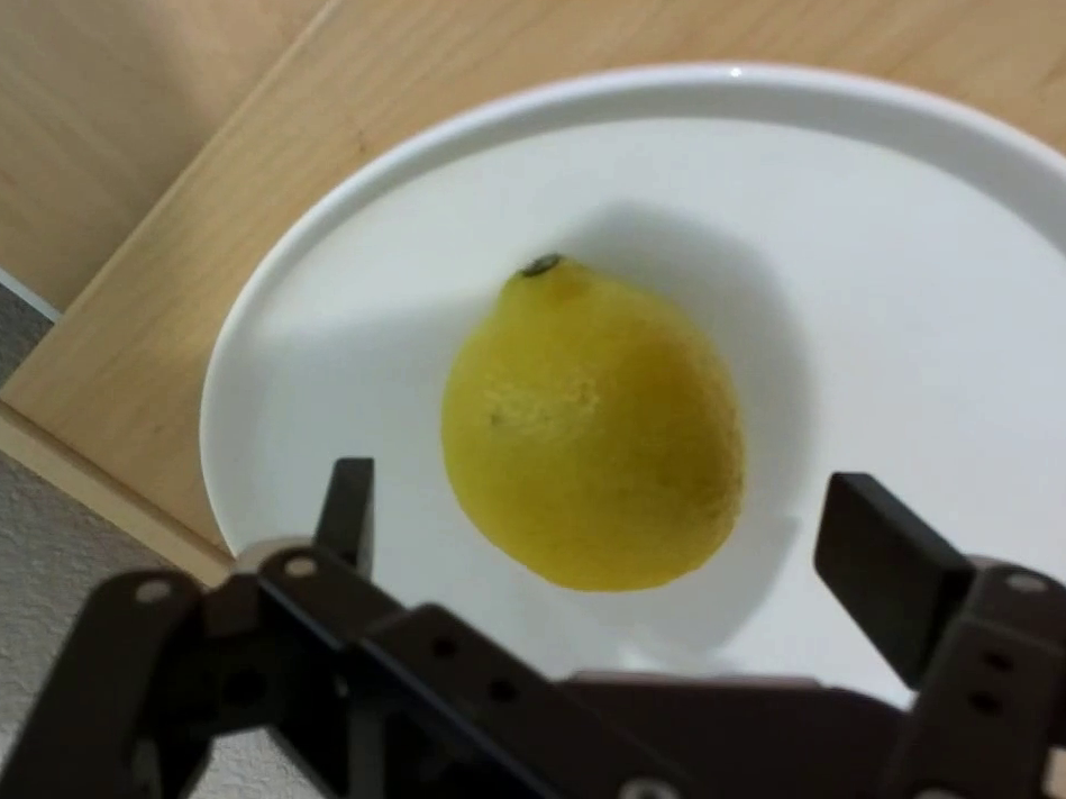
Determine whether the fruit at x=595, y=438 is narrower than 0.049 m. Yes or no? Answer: No.
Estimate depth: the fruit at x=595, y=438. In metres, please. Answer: I'd estimate 0.173 m.
